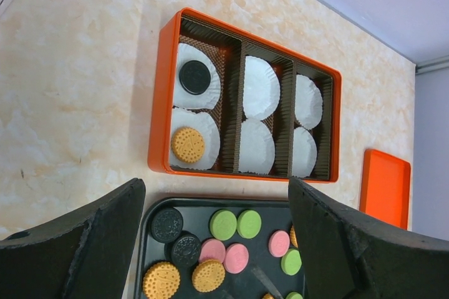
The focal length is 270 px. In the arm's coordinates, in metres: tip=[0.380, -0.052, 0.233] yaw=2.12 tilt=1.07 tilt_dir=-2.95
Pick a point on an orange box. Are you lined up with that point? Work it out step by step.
Orange box: at (191, 26)
Where the gripper would land if it went straight down: (122, 179)
Offset right in the image: about 0.072 m
Offset up in the image: about 0.200 m
Image right, in the arm's axes = (cos(yaw), sin(yaw)) = (cos(2.12), sin(2.12)) = (-0.522, 0.853)
Image up, in the arm's axes = (-sin(yaw), cos(yaw)) = (-0.853, -0.522)
Move = offset right * image right + offset up * image up = 0.072 * (-0.522, 0.853) + 0.200 * (-0.853, -0.522) = (-0.208, -0.043) m
Target = tip + move = (0.380, -0.052) + (-0.208, -0.043) = (0.172, -0.095) m
Distance to move = sqrt((-0.208)^2 + (-0.043)^2) = 0.212 m
Lined up (within 0.02 m)? 0.212 >= 0.02, so no
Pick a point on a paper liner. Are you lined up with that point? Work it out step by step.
Paper liner: at (188, 101)
Where the gripper would land if it went straight down: (122, 179)
Offset right in the image: about 0.081 m
Offset up in the image: about 0.106 m
Image right, in the arm's axes = (cos(yaw), sin(yaw)) = (cos(2.12), sin(2.12)) = (-0.522, 0.853)
Image up, in the arm's axes = (-sin(yaw), cos(yaw)) = (-0.853, -0.522)
Move = offset right * image right + offset up * image up = 0.081 * (-0.522, 0.853) + 0.106 * (-0.853, -0.522) = (-0.133, 0.014) m
Target = tip + move = (0.380, -0.052) + (-0.133, 0.014) = (0.247, -0.038) m
Distance to move = sqrt((-0.133)^2 + 0.014^2) = 0.134 m
Lined up (within 0.02 m)? 0.134 >= 0.02, so no
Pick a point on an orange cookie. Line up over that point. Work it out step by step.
Orange cookie: at (188, 143)
Where the gripper would land if it went straight down: (122, 179)
Offset right in the image: about 0.081 m
Offset up in the image: about 0.048 m
Image right, in the arm's axes = (cos(yaw), sin(yaw)) = (cos(2.12), sin(2.12)) = (-0.522, 0.853)
Image up, in the arm's axes = (-sin(yaw), cos(yaw)) = (-0.853, -0.522)
Move = offset right * image right + offset up * image up = 0.081 * (-0.522, 0.853) + 0.048 * (-0.853, -0.522) = (-0.083, 0.044) m
Target = tip + move = (0.380, -0.052) + (-0.083, 0.044) = (0.297, -0.008) m
Distance to move = sqrt((-0.083)^2 + 0.044^2) = 0.094 m
Lined up to begin with (within 0.02 m)? 0.094 >= 0.02, so no
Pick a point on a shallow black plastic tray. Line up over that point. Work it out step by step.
Shallow black plastic tray: at (242, 286)
Where the gripper would land if it went straight down: (122, 179)
Offset right in the image: about 0.192 m
Offset up in the image: about -0.169 m
Image right, in the arm's axes = (cos(yaw), sin(yaw)) = (cos(2.12), sin(2.12)) = (-0.522, 0.853)
Image up, in the arm's axes = (-sin(yaw), cos(yaw)) = (-0.853, -0.522)
Move = offset right * image right + offset up * image up = 0.192 * (-0.522, 0.853) + (-0.169) * (-0.853, -0.522) = (0.044, 0.252) m
Target = tip + move = (0.380, -0.052) + (0.044, 0.252) = (0.424, 0.200) m
Distance to move = sqrt(0.044^2 + 0.252^2) = 0.256 m
Lined up to begin with (within 0.02 m)? 0.256 >= 0.02, so no
